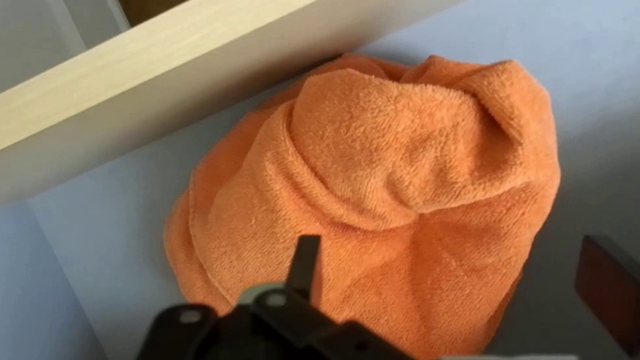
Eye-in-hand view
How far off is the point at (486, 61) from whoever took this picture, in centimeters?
I'd estimate 38.7 cm.
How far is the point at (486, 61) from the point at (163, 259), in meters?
About 0.343 m, straight-line.
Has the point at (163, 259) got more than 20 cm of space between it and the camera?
Yes
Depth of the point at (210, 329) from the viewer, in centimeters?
Roughly 10.4 cm.
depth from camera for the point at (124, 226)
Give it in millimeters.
Its depth is about 464 mm.
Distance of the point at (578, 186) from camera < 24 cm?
No
